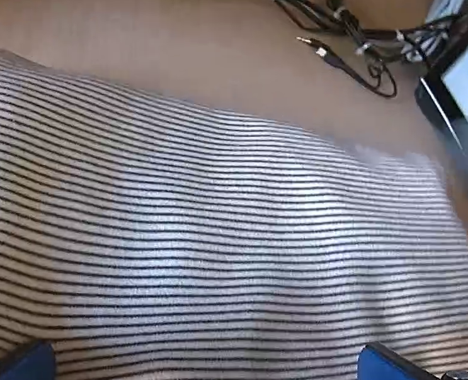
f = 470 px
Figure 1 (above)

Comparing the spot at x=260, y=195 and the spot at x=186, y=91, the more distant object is the spot at x=186, y=91.
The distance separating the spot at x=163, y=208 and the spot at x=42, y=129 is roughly 5.3 cm.
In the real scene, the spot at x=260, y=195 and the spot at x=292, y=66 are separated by 21.9 cm, point to point.
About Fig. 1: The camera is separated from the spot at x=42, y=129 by 15.6 cm.
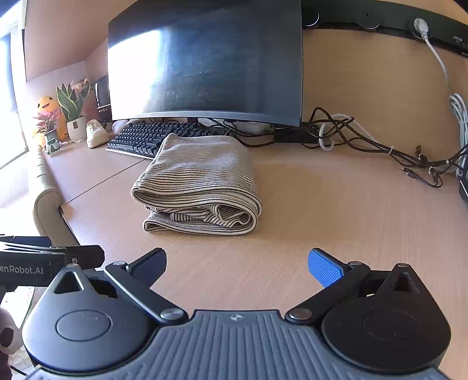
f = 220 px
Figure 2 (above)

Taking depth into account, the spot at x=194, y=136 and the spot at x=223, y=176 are 24.2 cm apart.
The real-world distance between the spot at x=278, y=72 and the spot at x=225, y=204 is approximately 24.1 cm.
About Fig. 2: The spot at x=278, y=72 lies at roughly 31.3 cm from the camera.
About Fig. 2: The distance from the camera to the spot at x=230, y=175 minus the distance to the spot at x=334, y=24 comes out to -6.4 cm.
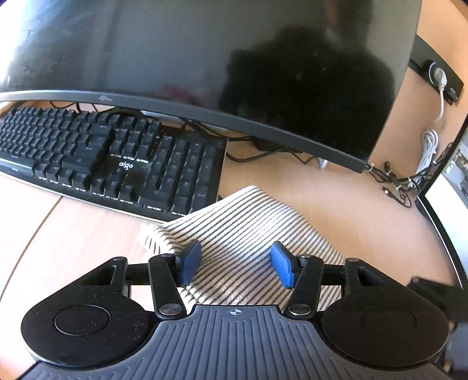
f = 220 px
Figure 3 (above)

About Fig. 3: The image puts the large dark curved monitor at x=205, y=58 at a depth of 19.4 cm.
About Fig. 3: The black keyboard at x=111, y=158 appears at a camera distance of 22.0 cm.
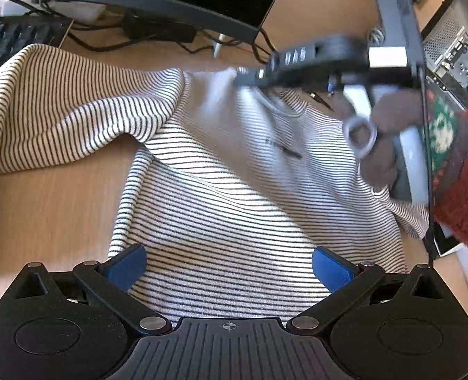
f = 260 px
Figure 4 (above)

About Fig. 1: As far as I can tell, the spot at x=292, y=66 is 37.9 cm from the camera.
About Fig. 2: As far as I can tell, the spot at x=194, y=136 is 47.1 cm from the camera.
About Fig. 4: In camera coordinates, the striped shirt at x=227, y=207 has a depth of 18.2 cm.
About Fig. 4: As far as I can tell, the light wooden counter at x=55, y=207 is 13.9 cm from the camera.
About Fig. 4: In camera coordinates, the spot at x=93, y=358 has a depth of 4.1 cm.
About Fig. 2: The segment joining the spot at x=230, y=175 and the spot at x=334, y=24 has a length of 43.6 cm.
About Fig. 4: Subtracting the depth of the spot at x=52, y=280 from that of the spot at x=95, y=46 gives 18.4 cm.
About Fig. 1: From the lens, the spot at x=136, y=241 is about 15.9 cm away.
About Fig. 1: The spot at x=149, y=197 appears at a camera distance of 17.0 cm.
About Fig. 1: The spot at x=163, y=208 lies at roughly 16.9 cm from the camera.
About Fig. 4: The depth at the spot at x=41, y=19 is 16.1 cm.
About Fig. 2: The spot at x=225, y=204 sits 24.3 cm from the camera.
